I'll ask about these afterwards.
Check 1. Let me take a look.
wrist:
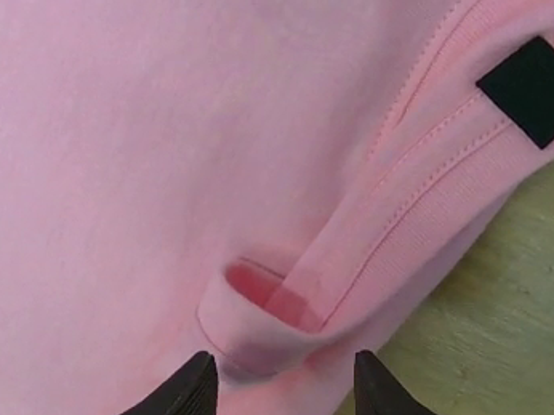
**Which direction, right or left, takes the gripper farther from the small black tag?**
left

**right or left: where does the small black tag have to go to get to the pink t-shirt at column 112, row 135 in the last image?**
left

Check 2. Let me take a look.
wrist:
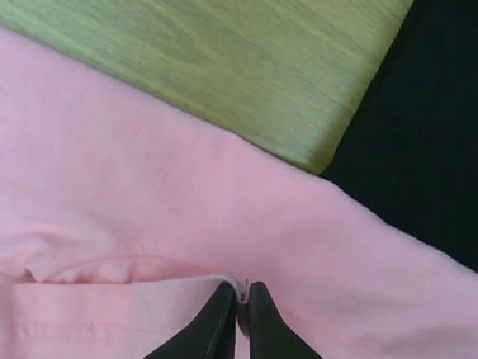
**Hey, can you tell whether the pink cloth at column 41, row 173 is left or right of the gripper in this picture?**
left

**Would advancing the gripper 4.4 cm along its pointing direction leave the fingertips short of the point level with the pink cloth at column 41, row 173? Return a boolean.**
true

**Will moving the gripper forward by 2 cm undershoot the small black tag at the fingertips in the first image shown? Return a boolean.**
true

